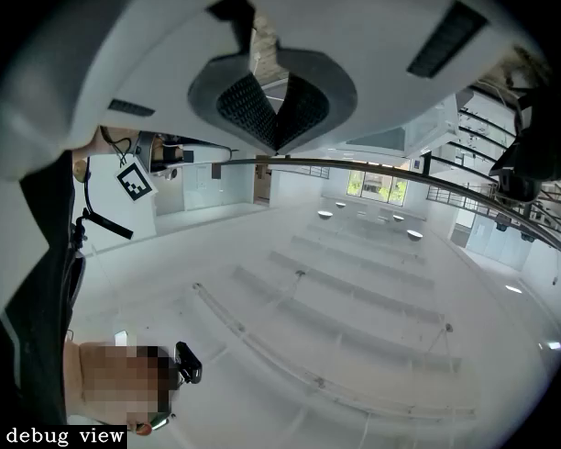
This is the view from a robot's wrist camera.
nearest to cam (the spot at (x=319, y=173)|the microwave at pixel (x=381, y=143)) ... The microwave at pixel (x=381, y=143).
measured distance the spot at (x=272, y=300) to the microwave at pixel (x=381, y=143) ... 3.0 meters.
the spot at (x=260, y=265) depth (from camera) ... 4.3 meters.
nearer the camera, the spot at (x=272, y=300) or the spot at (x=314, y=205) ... The spot at (x=272, y=300).
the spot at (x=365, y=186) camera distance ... 6.3 meters.
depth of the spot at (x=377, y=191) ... 6.1 meters.
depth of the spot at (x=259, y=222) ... 4.0 meters.
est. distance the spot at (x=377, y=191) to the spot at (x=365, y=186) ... 0.6 meters.
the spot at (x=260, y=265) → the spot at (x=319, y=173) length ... 5.1 meters.
